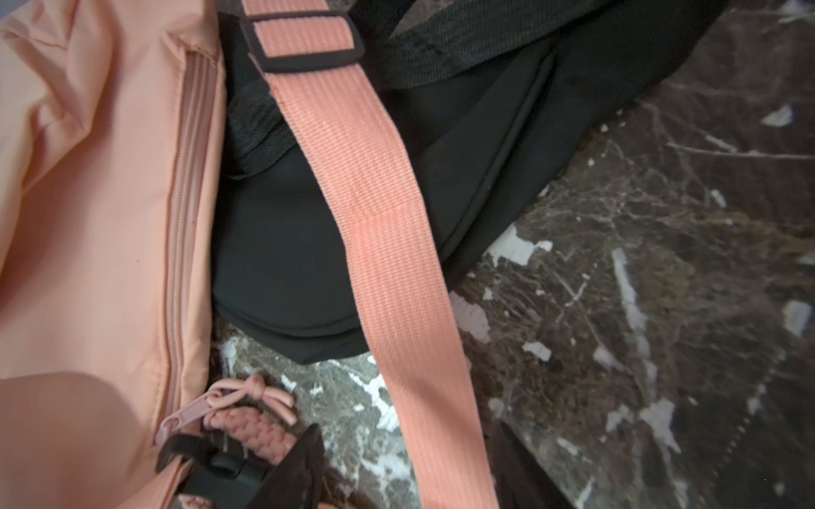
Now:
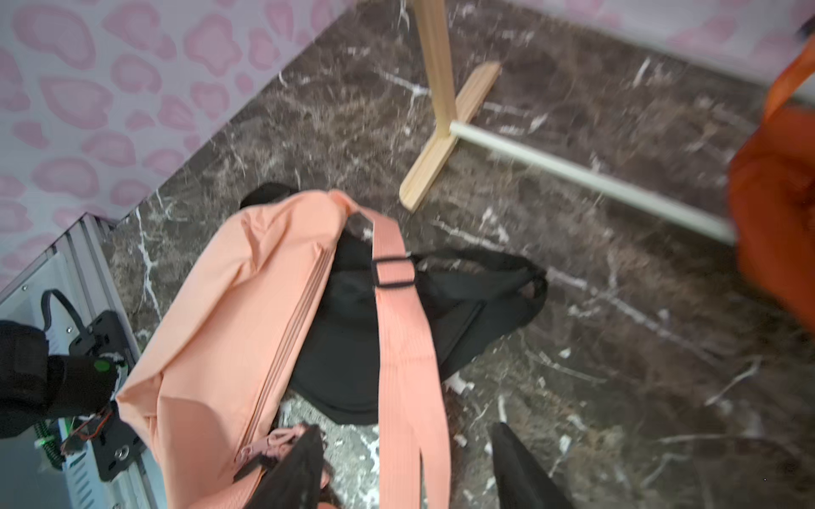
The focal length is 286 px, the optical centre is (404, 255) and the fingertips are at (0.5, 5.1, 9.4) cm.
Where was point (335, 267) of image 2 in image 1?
[232, 84]
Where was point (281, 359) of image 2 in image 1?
[178, 268]
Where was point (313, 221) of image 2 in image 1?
[154, 4]
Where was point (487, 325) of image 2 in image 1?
[570, 108]
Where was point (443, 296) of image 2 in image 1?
[444, 73]
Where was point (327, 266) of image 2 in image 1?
[214, 83]
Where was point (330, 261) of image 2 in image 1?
[220, 73]
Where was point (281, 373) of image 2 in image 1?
[188, 291]
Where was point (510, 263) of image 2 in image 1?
out of view
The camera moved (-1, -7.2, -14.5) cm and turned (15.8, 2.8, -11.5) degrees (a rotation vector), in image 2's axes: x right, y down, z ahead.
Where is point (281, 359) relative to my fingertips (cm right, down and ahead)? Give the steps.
Match in image 1: (178, 268)
Lens distortion: small
With the camera's turn undone = (178, 268) rotated by (-15.8, -2.8, 11.5) degrees = (141, 300)
Shift in x = 141 − 281 = -140 px
Pixels from centre = 141 − 404 = -263 px
Depth = (focal length × move right − pixels from centre × move ahead) ÷ shift = (286 × (-1) − (-263) × (-14.5)) ÷ (-140) = (-286 − 3813.5) ÷ (-140) = -4099.5 ÷ (-140) = 29.3 cm
Right of the camera ≈ -12.7 cm
Down from the camera ≈ 10.0 cm
From the fingertips = (right, down, depth) − fingertips = (-12.7, 10.0, 29.3) − (0.5, 5.1, 9.4) = (-13.2, 4.9, 19.9) cm
Between the fingers? no
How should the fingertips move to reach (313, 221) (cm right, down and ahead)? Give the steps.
Match in image 1: (154, 4)
Lens distortion: small
With the camera's turn undone = (154, 4) rotated by (-15.8, -2.8, 11.5) degrees = (220, 77)
Shift in y = 77 − 221 = -144 px
Pixels from centre = 77 − 255 = -178 px
Depth = (focal length × move down − pixels from centre × move ahead) ÷ shift = (286 × (-7.2) − (-178) × (-14.5)) ÷ (-144) = (-2059.2 − 2581) ÷ (-144) = -4640.2 ÷ (-144) = 32.2 cm
Right of the camera ≈ -10.2 cm
Down from the camera ≈ -3.6 cm
From the fingertips = (right, down, depth) − fingertips = (-10.2, -3.6, 32.2) − (0.5, 5.1, 9.4) = (-10.7, -8.7, 22.8) cm
Between the fingers? no
